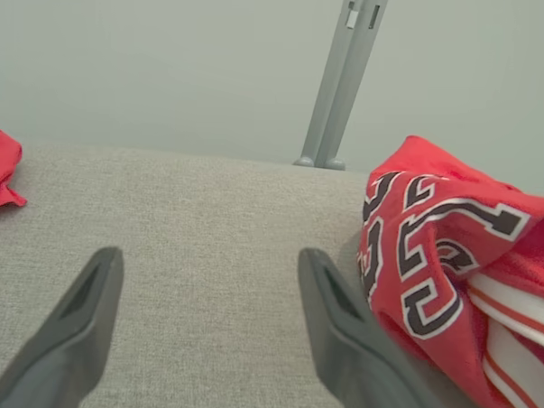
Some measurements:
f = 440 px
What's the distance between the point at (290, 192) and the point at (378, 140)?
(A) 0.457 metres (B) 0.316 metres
A
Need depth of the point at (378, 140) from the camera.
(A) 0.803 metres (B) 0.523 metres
A
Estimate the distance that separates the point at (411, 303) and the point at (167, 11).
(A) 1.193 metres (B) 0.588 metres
B
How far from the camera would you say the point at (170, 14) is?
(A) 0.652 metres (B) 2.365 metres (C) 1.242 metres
A
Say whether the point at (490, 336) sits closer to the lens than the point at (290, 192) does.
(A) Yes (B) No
A
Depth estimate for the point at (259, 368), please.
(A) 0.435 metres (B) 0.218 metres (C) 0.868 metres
B
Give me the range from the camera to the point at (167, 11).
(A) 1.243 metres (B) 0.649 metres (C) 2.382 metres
B
